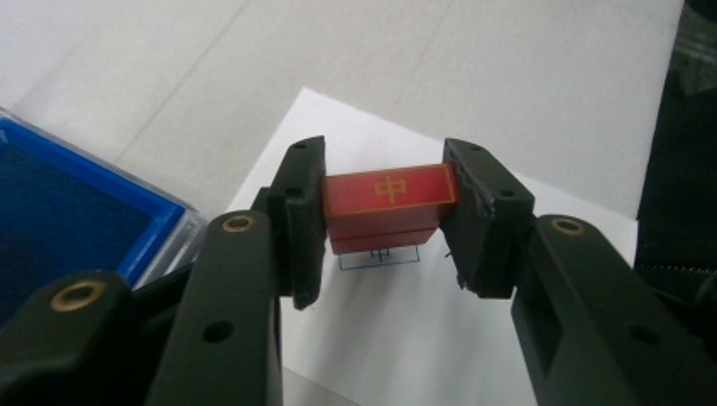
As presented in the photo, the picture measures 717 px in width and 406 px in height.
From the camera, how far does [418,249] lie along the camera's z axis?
0.14 metres

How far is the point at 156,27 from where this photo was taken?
0.17 m

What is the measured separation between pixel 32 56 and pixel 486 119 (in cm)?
20.8

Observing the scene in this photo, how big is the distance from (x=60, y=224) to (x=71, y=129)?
5.2 centimetres

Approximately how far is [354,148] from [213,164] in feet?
0.19

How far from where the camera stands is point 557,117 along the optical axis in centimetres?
16.1

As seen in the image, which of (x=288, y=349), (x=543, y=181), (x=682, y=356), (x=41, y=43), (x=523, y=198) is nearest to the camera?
(x=682, y=356)

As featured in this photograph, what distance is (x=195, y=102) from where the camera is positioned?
0.525 ft

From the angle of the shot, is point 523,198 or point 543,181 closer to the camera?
point 523,198

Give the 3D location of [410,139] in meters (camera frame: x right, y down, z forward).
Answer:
(0.023, -0.026, 0.155)

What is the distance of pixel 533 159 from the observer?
153mm

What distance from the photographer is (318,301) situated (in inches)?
5.13

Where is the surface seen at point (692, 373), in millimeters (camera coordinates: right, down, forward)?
(43, 22, 47)

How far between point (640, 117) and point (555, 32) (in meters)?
0.06

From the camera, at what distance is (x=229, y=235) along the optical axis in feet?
0.24

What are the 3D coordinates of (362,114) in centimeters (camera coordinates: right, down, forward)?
(0.3, -3.8, 15.9)

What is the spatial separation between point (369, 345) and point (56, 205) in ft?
0.39

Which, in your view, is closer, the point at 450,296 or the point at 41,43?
the point at 450,296

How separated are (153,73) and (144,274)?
0.10 meters

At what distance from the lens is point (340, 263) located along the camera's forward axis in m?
0.14

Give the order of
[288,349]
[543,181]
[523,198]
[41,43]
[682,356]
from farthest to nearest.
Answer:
1. [41,43]
2. [543,181]
3. [288,349]
4. [523,198]
5. [682,356]

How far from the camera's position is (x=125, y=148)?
0.497 ft

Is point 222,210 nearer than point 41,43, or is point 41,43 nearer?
point 222,210
